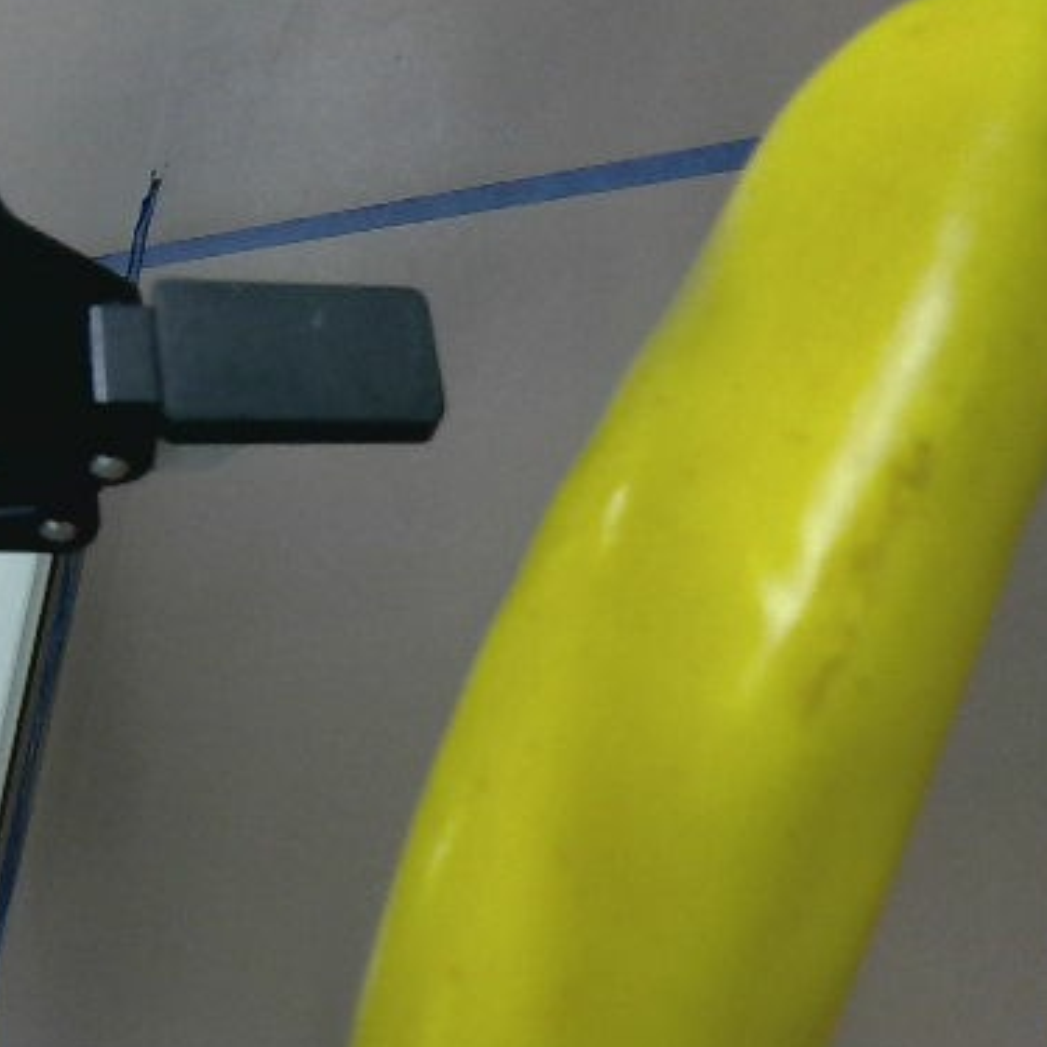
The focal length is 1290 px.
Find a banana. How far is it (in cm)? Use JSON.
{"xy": [693, 746], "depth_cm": 10.6}
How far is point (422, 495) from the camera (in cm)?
44.2
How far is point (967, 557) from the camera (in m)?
0.109
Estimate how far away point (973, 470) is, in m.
0.109
